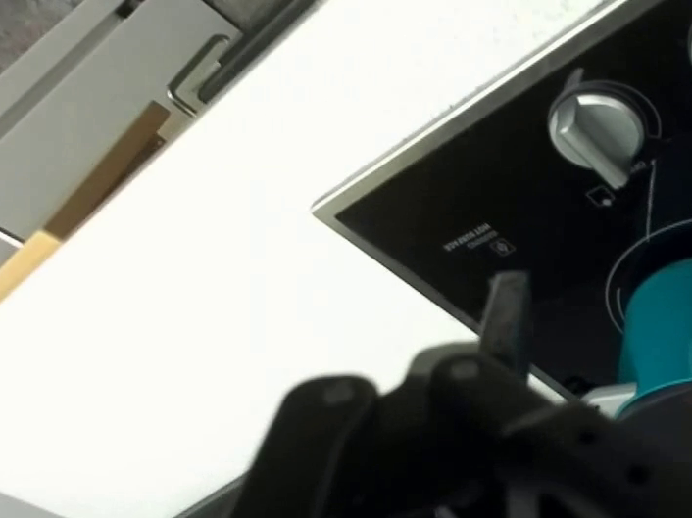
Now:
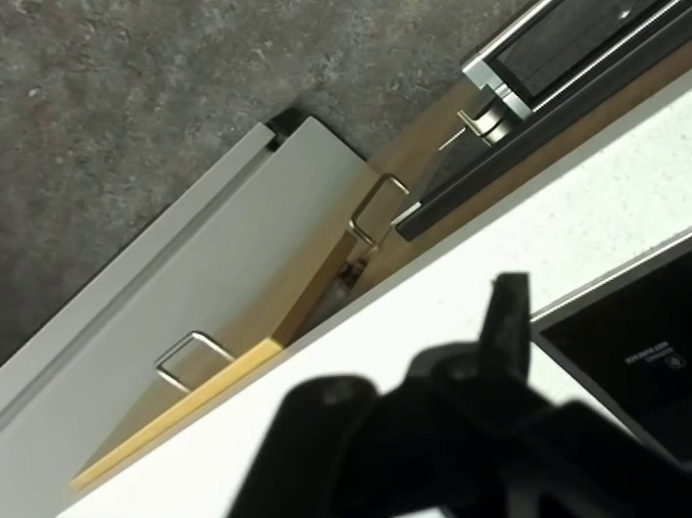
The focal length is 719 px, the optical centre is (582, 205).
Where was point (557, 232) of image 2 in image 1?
[330, 87]
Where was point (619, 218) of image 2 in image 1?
[404, 67]
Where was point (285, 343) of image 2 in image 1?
[61, 235]
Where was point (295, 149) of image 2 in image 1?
[152, 15]
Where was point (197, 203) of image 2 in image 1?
[30, 77]
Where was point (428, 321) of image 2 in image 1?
[202, 205]
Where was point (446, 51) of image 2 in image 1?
out of view
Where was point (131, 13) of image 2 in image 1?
out of view
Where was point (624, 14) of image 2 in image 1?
out of view
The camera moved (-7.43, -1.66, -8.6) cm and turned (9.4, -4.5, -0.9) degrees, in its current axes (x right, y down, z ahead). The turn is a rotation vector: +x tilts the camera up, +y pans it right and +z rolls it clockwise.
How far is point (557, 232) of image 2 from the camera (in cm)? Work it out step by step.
Same point in image 1: (330, 87)
Lens distortion: small
Corrected for the turn = (330, 87) rotated by (-9.4, 4.5, 0.9) degrees = (396, 204)
Shift in x = 396 - 557 = -161 px
Pixels from centre = 396 - 582 = -186 px
Depth = (focal length * move right - pixels from centre * move ahead) / shift = (719 * (-7.43) - (-186) * (-8.6)) / (-161) = (-5342.17 - 1599.6) / (-161) = -6941.77 / (-161) = 43.1 cm
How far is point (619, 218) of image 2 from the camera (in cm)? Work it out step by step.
Same point in image 1: (404, 67)
Lens distortion: small
Corrected for the turn = (404, 67) rotated by (-9.4, 4.5, 0.9) degrees = (467, 186)
Shift in x = 467 - 619 = -152 px
Pixels from centre = 467 - 582 = -115 px
Depth = (focal length * move right - pixels from centre * move ahead) / shift = (719 * (-7.43) - (-115) * (-8.6)) / (-152) = (-5342.17 - 989) / (-152) = -6331.17 / (-152) = 41.7 cm
